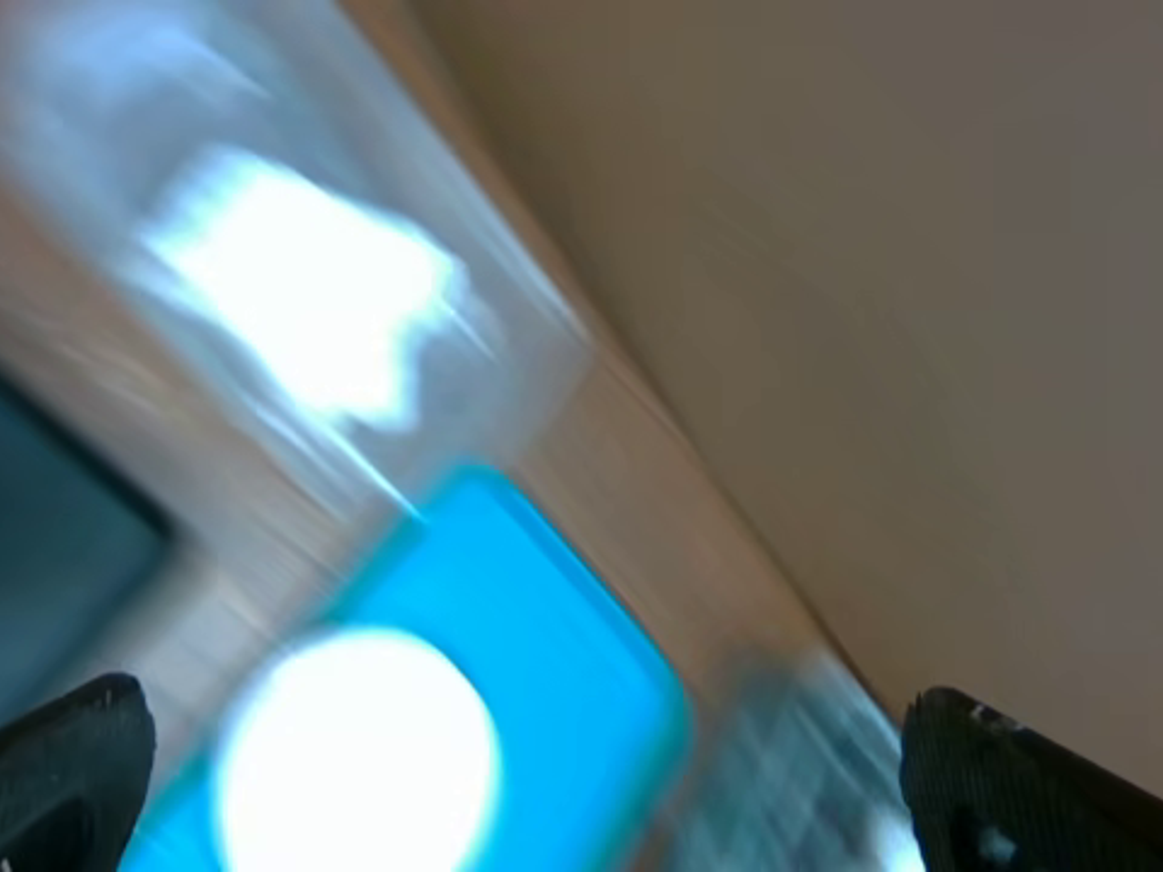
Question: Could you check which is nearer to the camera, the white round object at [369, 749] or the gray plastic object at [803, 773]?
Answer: The white round object.

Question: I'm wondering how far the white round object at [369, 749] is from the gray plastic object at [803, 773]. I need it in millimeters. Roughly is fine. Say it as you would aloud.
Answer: Three hundred seventy-five millimetres.

